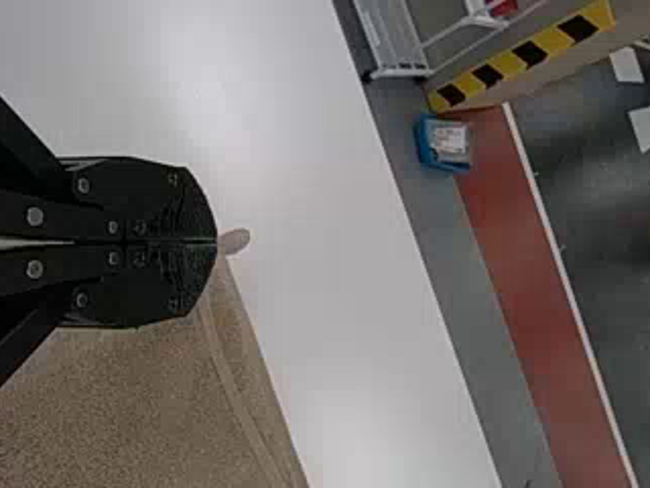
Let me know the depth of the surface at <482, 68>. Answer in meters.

about 1.81 meters

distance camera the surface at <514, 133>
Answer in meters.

about 2.65 meters

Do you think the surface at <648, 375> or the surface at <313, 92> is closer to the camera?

the surface at <313, 92>

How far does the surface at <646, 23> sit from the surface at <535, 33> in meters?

about 0.54 meters

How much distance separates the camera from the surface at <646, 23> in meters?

about 1.69 meters

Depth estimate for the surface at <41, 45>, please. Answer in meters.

about 0.27 meters

